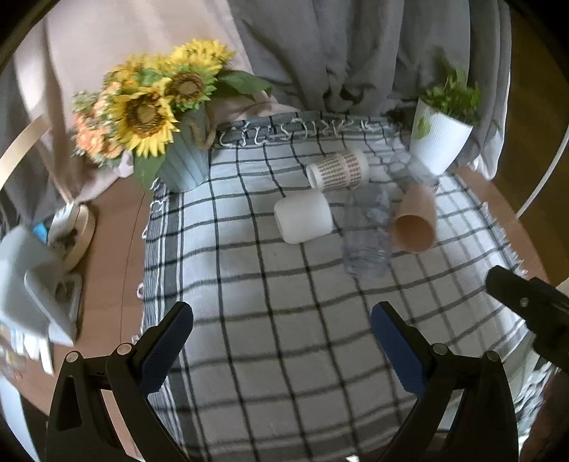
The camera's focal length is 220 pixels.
Input: Distance from the peach cup at 415,222 to the brown-patterned cup at 338,170, in centimetres? Round it.
Output: 15 cm
Input: Distance from the sunflower vase at 181,156 to the white plant pot at 443,142, in centimetres? Round it.
Output: 51 cm
Input: Distance from the checked cloth at 285,320 to the white cup at 303,220, in centimetres? Round it.
Output: 13 cm
Input: Distance from pixel 189,232 to pixel 356,140, in centimetres? Round it.
Output: 43 cm
